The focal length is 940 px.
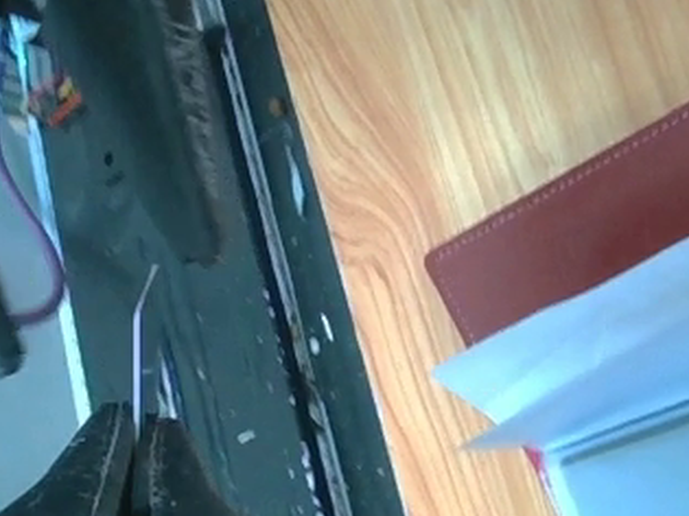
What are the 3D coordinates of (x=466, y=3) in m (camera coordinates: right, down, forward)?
(0.042, -0.091, 0.356)

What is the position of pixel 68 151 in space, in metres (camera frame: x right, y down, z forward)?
(-0.142, -0.055, 0.470)

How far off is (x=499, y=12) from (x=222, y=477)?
214 millimetres

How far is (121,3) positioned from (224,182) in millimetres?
274

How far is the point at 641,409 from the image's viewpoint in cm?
29.6

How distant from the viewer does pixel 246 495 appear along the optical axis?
387 mm

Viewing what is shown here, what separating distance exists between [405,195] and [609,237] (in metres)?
0.087

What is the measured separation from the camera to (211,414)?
403mm

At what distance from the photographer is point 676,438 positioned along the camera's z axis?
0.287m

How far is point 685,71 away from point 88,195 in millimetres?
273

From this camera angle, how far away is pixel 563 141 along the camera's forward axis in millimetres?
329

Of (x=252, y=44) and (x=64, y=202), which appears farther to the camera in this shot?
(x=64, y=202)

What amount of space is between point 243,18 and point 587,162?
186 mm

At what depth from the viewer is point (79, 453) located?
0.114 m

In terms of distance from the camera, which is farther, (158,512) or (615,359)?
(615,359)

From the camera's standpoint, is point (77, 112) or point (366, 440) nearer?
point (366, 440)

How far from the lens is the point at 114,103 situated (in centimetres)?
15.6

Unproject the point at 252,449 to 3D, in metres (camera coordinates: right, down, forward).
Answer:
(-0.039, 0.080, 0.388)

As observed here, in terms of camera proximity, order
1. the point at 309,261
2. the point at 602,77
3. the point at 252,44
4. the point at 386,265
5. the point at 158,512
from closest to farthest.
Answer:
the point at 158,512
the point at 602,77
the point at 386,265
the point at 309,261
the point at 252,44

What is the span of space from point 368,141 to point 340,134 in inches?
0.54

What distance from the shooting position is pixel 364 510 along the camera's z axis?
360 mm

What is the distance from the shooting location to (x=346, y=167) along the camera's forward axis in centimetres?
37.8

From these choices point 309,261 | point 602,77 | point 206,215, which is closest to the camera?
point 206,215
